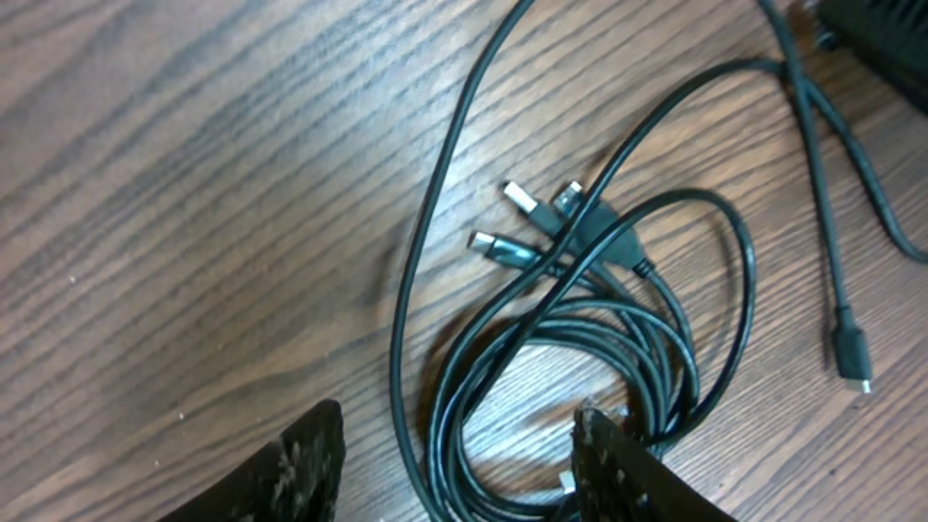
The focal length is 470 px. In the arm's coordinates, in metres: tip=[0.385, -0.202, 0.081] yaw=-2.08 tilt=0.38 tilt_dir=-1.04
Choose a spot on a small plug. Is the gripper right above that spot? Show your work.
Small plug: at (848, 340)
Spot straight below the gripper: (417, 321)
Gap right in the image ≈ 0.202 m
Gap up in the image ≈ -0.017 m
Image right, in the arm's axes = (cos(yaw), sin(yaw)) = (cos(-2.08), sin(-2.08)) = (-0.487, -0.873)
Image up, in the arm's axes = (-sin(yaw), cos(yaw)) = (0.873, -0.487)
Move = gap right · image right + gap up · image up = 0.202 · (-0.487, -0.873) + (-0.017) · (0.873, -0.487) = (-0.113, -0.168) m
Goal = tip + move = (0.385, -0.202) + (-0.113, -0.168) = (0.272, -0.370) m
Length of the move = √((-0.113)² + (-0.168)²) = 0.202 m
Lined up (within 0.02 m)? 0.202 ≥ 0.02, so no
